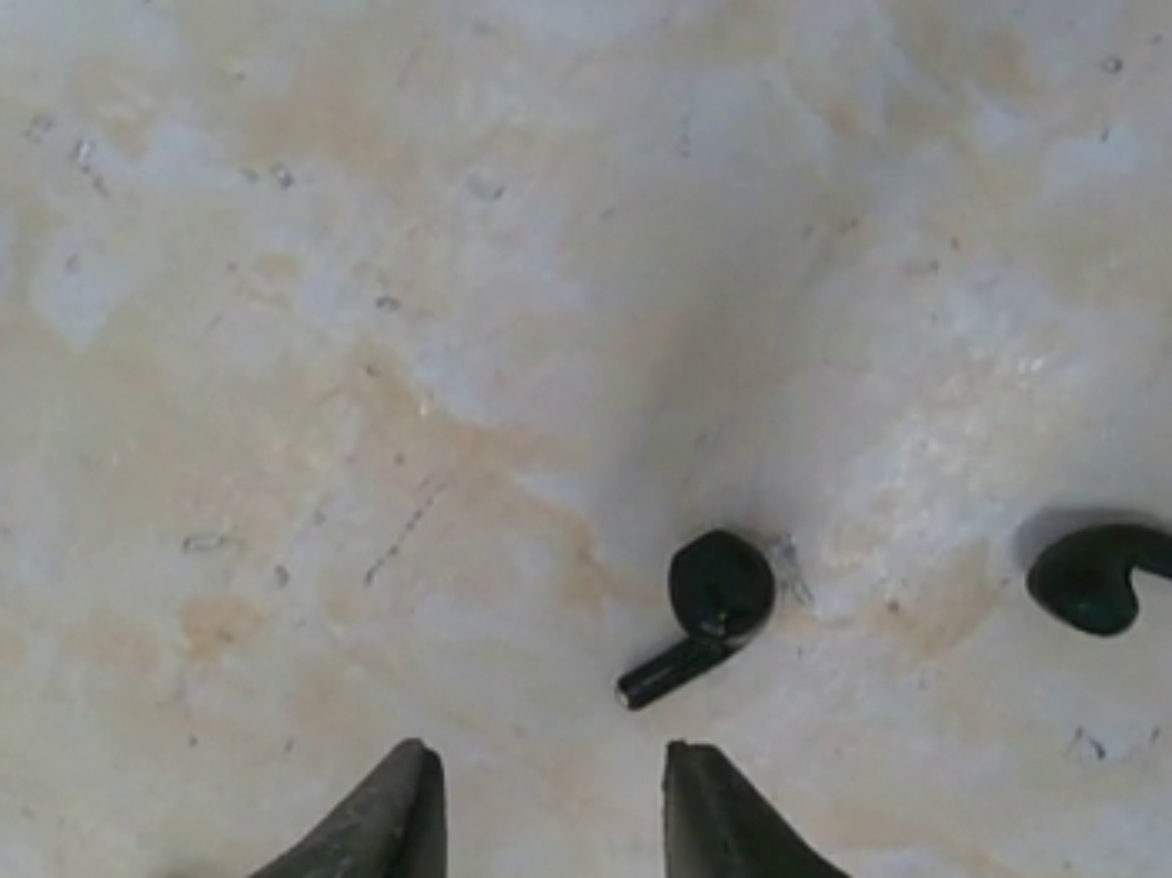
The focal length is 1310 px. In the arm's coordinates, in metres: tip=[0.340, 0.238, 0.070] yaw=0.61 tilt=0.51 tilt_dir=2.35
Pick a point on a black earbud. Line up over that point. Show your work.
Black earbud: pixel (1080, 575)
Going straight down, the gripper lands at: (600, 589)
Gap right in the picture ≈ 0.067 m
Gap up in the picture ≈ 0.009 m
Picture right, in the arm's axes = (cos(yaw), sin(yaw)) = (cos(0.61), sin(0.61)) = (0.820, 0.573)
Picture up, in the arm's axes = (-sin(yaw), cos(yaw)) = (-0.573, 0.820)
Move = gap right * picture right + gap up * picture up = 0.067 * (0.820, 0.573) + 0.009 * (-0.573, 0.820) = (0.050, 0.046) m
New position = tip + move = (0.340, 0.238) + (0.050, 0.046) = (0.390, 0.284) m
Length of the move = sqrt(0.050^2 + 0.046^2) = 0.068 m
Already lined up (within 0.02 m)? 0.068 >= 0.02, so no
